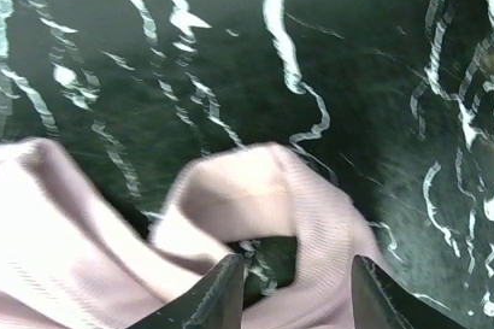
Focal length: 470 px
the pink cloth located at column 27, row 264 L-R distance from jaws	left 11cm
